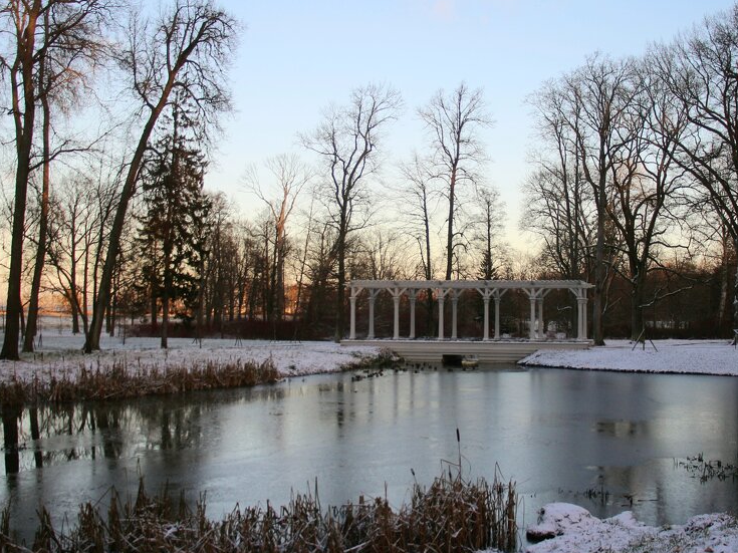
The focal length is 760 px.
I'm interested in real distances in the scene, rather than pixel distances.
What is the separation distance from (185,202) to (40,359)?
1929 centimetres

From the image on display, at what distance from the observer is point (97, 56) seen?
20360 mm

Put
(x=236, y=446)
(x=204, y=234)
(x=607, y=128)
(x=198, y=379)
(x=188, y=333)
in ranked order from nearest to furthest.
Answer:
(x=236, y=446) → (x=198, y=379) → (x=607, y=128) → (x=204, y=234) → (x=188, y=333)

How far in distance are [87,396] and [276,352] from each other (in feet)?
37.0

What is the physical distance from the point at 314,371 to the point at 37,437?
1378 centimetres

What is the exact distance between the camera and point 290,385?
21.6m

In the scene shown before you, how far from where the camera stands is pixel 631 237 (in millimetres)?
34492

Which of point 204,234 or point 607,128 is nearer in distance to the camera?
point 607,128

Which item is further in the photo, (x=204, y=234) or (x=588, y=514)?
(x=204, y=234)

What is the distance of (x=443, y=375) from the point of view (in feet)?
85.3

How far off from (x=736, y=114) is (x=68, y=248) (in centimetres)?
3553

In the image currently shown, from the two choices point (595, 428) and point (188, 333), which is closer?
point (595, 428)

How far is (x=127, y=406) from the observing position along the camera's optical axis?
1642cm

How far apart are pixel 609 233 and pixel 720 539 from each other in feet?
115

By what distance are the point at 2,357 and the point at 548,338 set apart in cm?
2762

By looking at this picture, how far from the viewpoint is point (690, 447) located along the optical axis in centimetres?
1128

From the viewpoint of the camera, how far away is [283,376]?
23.8m

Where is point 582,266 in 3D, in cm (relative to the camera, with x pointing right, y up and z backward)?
(1235, 58, -4334)

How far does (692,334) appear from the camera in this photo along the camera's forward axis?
4378 centimetres

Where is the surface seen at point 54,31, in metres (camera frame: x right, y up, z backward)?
(-8.00, 6.26, -19.67)

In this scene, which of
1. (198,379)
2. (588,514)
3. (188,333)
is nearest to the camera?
(588,514)

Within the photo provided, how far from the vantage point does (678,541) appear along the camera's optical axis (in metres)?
5.98

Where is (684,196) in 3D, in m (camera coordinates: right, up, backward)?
(13.59, 3.46, -32.09)
